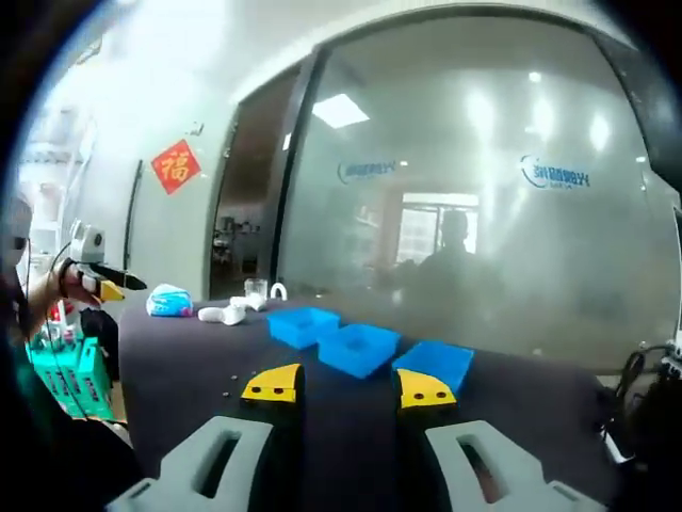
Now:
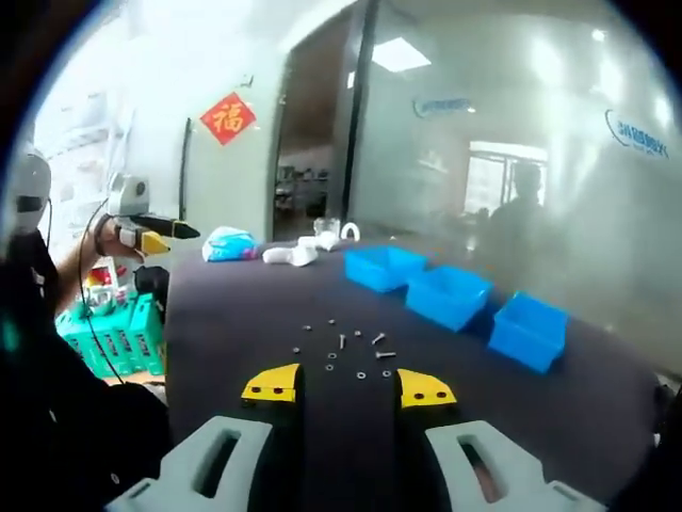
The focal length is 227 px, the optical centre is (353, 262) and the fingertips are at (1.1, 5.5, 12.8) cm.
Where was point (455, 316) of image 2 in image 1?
[362, 366]
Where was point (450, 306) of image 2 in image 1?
[357, 358]
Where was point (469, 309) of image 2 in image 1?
[377, 359]
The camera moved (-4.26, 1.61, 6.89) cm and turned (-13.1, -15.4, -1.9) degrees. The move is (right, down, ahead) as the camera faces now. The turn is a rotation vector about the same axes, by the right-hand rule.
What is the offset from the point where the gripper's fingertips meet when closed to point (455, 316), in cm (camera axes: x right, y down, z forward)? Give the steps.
In image 1: (362, 366)
Lens distortion: too large to triangulate
Depth ≈ 31.5 cm
Right of the camera ≈ 15.6 cm
Down from the camera ≈ 8.2 cm
From the fingertips = (right, down, depth) - fingertips = (15.6, 8.2, 31.5) - (1.1, 5.5, 12.8) = (14.5, 2.7, 18.7) cm
Would closing now pinch that exact spot? no
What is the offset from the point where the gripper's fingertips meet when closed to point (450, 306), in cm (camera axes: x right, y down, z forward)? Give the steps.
In image 1: (357, 358)
Lens distortion: too large to triangulate
Depth ≈ 31.9 cm
Right of the camera ≈ 14.8 cm
Down from the camera ≈ 6.7 cm
From the fingertips = (right, down, depth) - fingertips = (14.8, 6.7, 31.9) - (1.1, 5.5, 12.8) = (13.7, 1.2, 19.1) cm
Would closing now pinch that exact spot? no
